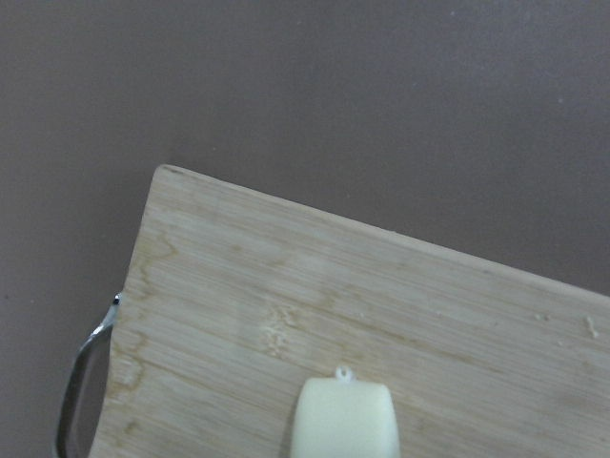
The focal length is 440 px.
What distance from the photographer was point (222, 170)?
20.6 cm

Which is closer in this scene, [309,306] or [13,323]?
[309,306]

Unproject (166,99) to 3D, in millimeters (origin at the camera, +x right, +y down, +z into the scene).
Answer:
(-67, -61, 211)

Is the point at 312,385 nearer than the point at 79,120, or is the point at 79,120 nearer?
the point at 312,385

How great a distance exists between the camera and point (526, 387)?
16.8 centimetres

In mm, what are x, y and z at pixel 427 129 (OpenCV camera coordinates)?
(52, -42, 190)

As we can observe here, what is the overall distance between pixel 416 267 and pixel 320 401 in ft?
0.21

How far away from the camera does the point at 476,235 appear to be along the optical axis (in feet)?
0.61

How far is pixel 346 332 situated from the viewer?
17.9 centimetres

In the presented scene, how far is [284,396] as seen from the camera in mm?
184

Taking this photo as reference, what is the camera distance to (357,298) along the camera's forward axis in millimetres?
179

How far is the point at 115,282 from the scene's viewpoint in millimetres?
216

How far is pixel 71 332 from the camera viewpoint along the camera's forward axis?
0.22 metres

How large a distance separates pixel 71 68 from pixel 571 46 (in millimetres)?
230

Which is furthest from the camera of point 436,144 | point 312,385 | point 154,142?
point 154,142

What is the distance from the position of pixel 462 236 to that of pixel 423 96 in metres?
0.06

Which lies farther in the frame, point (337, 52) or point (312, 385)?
point (337, 52)

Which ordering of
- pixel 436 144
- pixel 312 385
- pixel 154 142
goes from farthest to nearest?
pixel 154 142 > pixel 436 144 > pixel 312 385

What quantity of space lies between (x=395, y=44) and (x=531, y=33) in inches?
2.19

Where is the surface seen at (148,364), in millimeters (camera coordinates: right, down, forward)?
(-70, 61, 194)

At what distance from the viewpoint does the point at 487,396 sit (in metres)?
0.17

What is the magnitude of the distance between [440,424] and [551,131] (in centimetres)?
12.7

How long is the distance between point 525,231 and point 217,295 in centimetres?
13.2
